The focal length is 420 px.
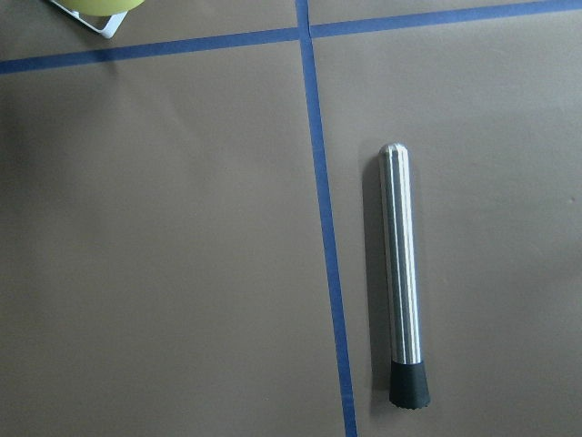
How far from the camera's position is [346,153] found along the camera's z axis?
0.34 m

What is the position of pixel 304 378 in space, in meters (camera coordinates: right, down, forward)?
(0.011, 0.132, 0.354)

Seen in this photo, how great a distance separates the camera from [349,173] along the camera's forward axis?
0.34 m

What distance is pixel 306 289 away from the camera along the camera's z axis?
13.77 inches

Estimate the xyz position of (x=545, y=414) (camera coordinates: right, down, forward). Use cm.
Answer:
(22.0, 16.8, 36.4)

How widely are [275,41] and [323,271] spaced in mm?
189

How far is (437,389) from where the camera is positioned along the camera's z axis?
14.15 inches

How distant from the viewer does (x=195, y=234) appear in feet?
1.13

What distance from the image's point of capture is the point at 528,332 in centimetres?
35.9

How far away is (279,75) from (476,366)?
29.3cm

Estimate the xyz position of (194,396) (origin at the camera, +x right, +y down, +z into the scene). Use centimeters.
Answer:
(-8.1, 14.6, 35.2)

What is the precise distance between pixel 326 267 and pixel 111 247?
0.573 feet

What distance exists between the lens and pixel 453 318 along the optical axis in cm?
35.6

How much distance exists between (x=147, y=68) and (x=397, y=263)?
9.90 inches

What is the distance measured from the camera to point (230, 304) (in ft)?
1.14

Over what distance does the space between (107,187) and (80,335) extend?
123 millimetres

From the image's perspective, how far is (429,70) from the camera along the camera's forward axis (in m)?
0.34

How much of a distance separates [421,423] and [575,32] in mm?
350
